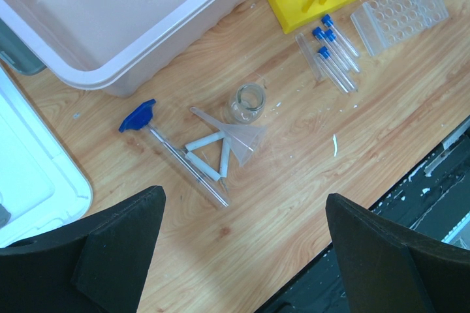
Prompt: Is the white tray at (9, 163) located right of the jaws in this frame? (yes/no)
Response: no

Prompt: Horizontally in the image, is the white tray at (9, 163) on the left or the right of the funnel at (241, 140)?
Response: left

